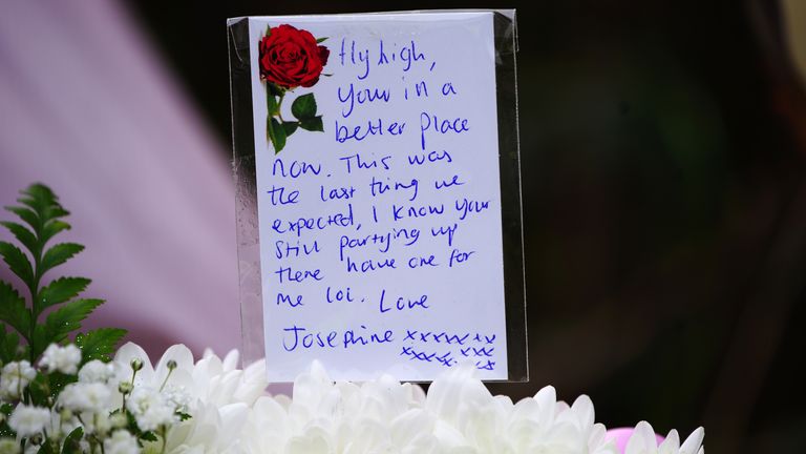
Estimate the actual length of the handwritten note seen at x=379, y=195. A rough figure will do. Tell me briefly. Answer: Roughly 12 cm.
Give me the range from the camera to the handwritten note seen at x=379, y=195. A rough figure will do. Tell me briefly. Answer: Somewhere near 39 cm.
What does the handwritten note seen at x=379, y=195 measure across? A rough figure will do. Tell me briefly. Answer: Looks like 8 cm.
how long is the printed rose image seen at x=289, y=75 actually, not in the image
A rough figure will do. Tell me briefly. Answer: It's about 4 cm long.
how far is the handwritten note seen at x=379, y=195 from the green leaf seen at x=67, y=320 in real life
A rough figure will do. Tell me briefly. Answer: Roughly 11 cm.
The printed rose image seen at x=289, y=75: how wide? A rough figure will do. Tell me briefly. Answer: About 2 cm across.
